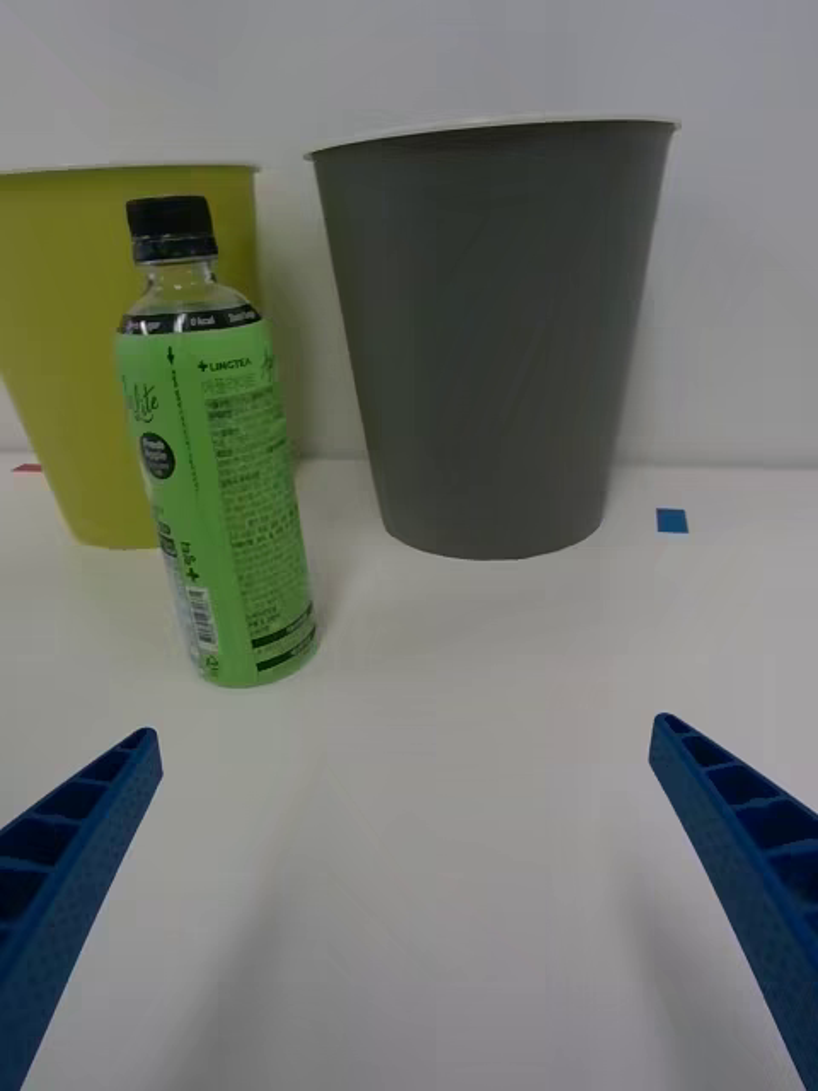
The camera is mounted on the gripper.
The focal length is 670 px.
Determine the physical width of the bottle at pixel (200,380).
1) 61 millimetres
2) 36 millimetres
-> 1)
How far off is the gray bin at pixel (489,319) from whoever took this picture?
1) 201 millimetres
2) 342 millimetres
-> 2)
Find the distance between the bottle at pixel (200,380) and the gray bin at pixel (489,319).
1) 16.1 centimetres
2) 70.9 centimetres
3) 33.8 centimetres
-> 1)
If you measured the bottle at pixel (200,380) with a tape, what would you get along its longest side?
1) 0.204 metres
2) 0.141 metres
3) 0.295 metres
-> 1)
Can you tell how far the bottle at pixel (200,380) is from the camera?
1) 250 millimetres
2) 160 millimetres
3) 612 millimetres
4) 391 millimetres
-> 1)
